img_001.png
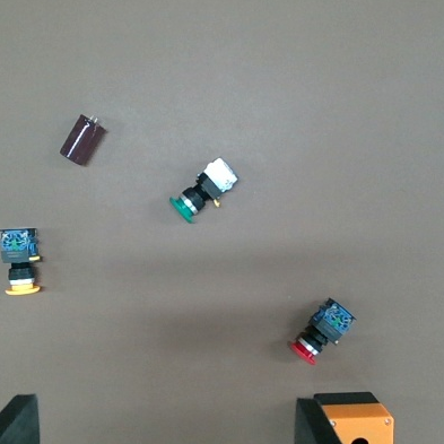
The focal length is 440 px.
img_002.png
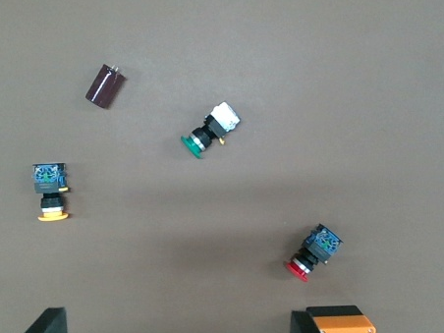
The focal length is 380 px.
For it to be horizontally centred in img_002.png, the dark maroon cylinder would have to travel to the right.
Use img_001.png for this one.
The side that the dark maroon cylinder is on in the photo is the left.
